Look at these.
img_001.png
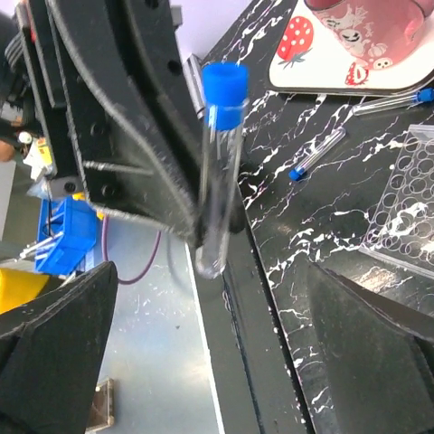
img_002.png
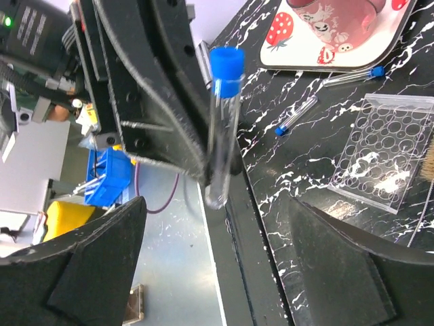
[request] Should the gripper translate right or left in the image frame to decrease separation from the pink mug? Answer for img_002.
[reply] Right
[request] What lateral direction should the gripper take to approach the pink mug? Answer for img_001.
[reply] Right
